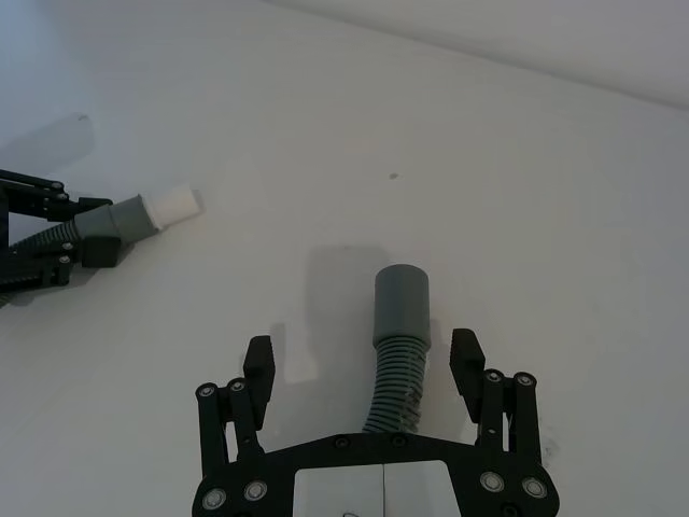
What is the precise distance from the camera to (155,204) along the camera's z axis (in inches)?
10.45

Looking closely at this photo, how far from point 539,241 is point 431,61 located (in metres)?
0.178

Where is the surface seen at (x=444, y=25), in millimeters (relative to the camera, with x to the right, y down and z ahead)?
(86, -207, 372)

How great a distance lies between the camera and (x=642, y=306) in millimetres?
233

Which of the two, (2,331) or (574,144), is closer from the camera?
(2,331)

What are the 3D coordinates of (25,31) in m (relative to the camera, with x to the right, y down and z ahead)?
(-0.316, -0.223, 0.412)

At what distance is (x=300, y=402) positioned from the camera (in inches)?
8.48

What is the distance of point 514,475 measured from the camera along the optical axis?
102 millimetres

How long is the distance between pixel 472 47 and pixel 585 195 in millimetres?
181

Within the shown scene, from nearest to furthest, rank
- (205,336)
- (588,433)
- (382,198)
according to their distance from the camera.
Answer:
(588,433) → (205,336) → (382,198)

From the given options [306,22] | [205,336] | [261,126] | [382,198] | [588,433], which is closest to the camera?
[588,433]

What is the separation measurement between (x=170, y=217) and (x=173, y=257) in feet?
0.092

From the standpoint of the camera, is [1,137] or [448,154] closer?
[448,154]

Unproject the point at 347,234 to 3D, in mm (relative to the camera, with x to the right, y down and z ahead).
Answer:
(0, -15, 264)

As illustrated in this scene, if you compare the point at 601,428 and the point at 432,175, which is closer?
the point at 601,428

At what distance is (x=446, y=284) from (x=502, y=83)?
180mm

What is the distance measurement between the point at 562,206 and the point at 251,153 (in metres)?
0.213

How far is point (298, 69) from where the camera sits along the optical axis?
0.347 m

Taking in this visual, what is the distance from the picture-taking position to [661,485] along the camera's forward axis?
0.191 m

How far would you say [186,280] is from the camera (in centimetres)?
25.4

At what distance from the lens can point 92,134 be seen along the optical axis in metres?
0.328

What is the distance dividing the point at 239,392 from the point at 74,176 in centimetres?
25.3

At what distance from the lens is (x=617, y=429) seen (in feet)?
0.670
